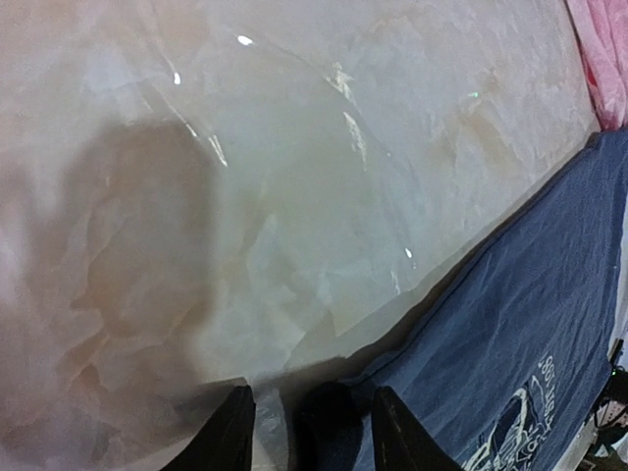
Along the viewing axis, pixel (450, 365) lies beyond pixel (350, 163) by 1.1 inches.
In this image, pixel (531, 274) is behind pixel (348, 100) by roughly 2.5 inches.
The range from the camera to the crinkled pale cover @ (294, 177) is 3.8 inches.
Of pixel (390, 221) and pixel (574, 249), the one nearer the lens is pixel (390, 221).
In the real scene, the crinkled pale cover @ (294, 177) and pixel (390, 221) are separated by 1.5 inches, point to point.
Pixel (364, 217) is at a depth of 4.3 inches.
